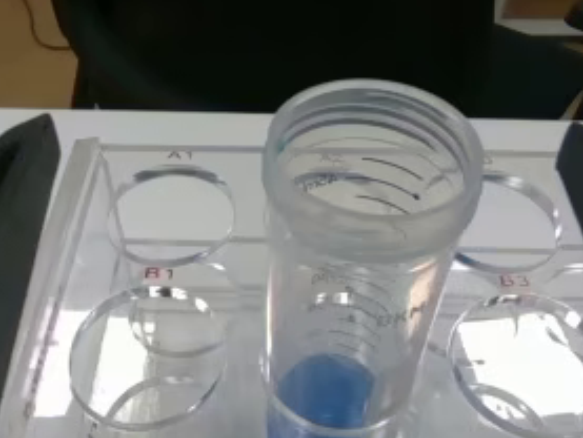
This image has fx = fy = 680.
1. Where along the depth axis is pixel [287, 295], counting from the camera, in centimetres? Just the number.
10.3
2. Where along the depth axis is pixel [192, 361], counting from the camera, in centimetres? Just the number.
18.3
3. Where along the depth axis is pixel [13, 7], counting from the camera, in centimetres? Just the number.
162.8
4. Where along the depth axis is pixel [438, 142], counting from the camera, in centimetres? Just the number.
9.8
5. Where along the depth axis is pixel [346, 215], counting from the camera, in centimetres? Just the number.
8.8
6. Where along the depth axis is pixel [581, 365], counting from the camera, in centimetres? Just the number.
18.2
